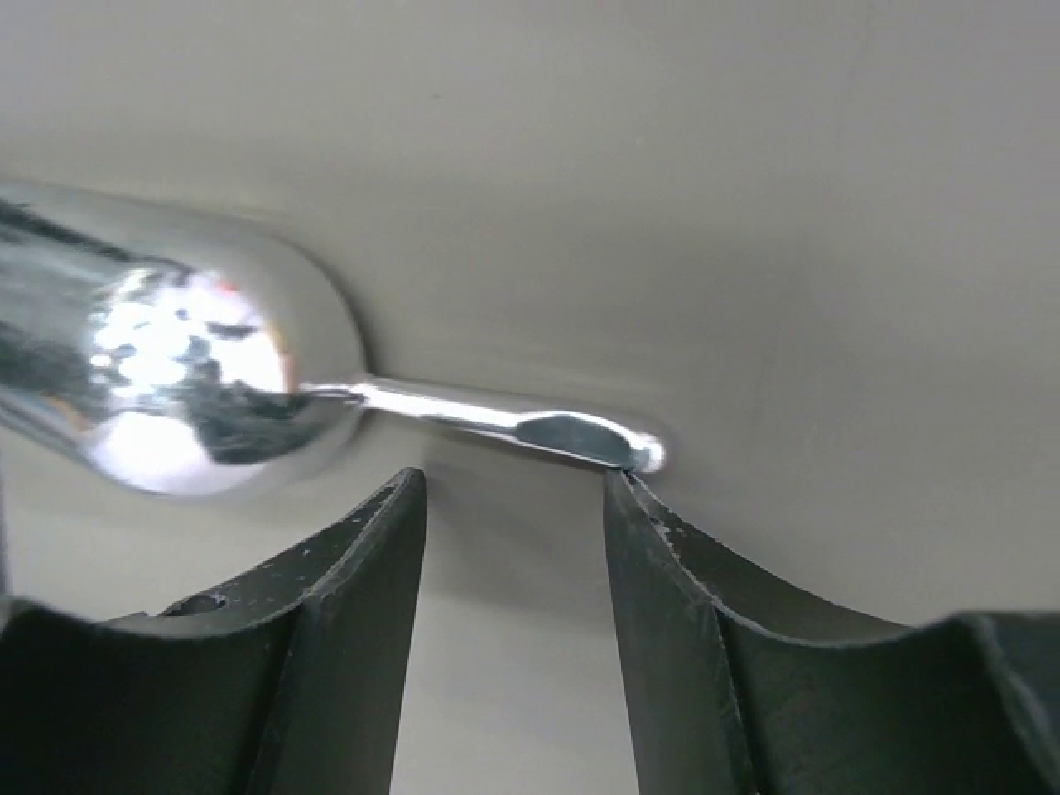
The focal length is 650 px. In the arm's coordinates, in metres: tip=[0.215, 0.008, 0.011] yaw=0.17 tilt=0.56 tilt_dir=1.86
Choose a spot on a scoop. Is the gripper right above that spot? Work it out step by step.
Scoop: pixel (183, 355)
Going straight down, the gripper lands at: (515, 480)
Offset right in the picture ≈ -0.061 m
Offset up in the picture ≈ 0.035 m
Picture right, in the arm's axes = (cos(yaw), sin(yaw)) = (cos(0.17), sin(0.17)) = (0.986, 0.169)
Picture up, in the arm's axes = (-sin(yaw), cos(yaw)) = (-0.169, 0.986)
Move = offset right × picture right + offset up × picture up = -0.061 × (0.986, 0.169) + 0.035 × (-0.169, 0.986) = (-0.066, 0.024) m
New position = tip + move = (0.215, 0.008) + (-0.066, 0.024) = (0.149, 0.032) m
Distance to move = √((-0.066)² + 0.024²) = 0.070 m
Lined up (within 0.02 m)? 0.070 ≥ 0.02, so no
